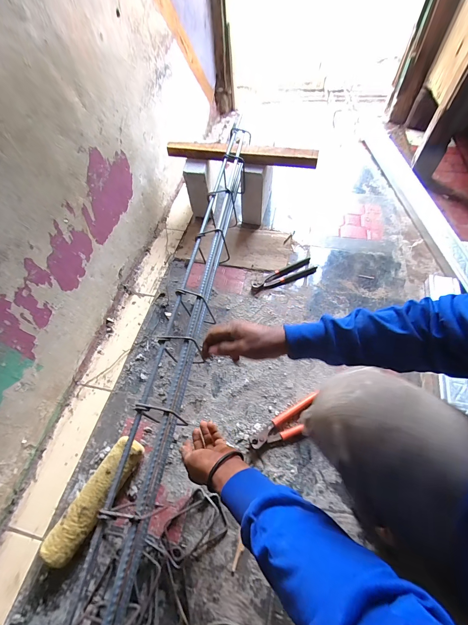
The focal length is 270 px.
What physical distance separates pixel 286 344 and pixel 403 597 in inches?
10.82

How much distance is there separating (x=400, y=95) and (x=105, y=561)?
2136 mm

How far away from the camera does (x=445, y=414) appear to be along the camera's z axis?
11.88 inches

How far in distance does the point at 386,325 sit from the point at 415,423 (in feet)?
0.46

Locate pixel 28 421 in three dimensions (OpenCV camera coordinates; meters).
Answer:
(-0.448, 0.237, 0.595)

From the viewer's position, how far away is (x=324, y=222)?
1121mm

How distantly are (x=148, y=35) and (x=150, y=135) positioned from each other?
0.895 ft

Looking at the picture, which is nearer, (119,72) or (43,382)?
(43,382)

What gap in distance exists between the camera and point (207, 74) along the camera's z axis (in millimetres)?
1384

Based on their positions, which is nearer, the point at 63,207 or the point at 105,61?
the point at 63,207

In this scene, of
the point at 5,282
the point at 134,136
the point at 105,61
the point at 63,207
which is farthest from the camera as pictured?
the point at 134,136

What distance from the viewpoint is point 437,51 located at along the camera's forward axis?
116.7 centimetres

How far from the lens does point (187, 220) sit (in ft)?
3.60

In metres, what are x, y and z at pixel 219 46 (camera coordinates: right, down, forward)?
(-0.072, -1.338, 1.370)

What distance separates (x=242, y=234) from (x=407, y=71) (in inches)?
47.34

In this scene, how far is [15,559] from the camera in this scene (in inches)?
21.09

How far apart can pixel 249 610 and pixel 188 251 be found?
2.981 ft

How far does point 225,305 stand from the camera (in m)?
0.84

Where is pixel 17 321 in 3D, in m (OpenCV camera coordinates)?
(-0.424, 0.018, 0.532)

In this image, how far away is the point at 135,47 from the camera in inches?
30.71

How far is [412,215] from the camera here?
1.02m

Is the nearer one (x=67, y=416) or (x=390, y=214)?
(x=67, y=416)

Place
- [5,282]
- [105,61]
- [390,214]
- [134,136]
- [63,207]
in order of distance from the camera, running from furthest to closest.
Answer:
[390,214], [134,136], [105,61], [63,207], [5,282]
